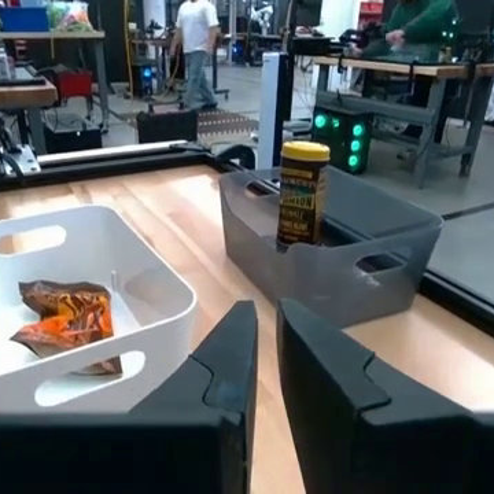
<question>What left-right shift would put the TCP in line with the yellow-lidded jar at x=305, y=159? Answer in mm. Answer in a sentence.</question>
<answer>The left/right displacement of the yellow-lidded jar at x=305, y=159 relative to the tool tip is 80 mm to the right.</answer>
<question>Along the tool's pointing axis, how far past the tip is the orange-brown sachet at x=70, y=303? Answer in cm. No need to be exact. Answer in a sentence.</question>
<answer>The approach-axis offset between the TCP and the orange-brown sachet at x=70, y=303 is 22 cm.</answer>
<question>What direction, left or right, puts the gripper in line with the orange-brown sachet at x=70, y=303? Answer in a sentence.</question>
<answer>In this image, the orange-brown sachet at x=70, y=303 sits on the gripper's left.</answer>
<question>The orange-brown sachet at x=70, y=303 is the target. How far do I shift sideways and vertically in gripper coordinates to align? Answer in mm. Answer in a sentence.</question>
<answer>To line the gripper up with the orange-brown sachet at x=70, y=303 in its own frame, it should move 129 mm to the left and 111 mm down.</answer>
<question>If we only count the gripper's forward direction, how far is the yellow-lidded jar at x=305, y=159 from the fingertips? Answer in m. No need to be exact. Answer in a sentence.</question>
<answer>Ignoring sideways offset, the yellow-lidded jar at x=305, y=159 is ahead of the fingertips along the gripper's pointing direction by 0.38 m.</answer>
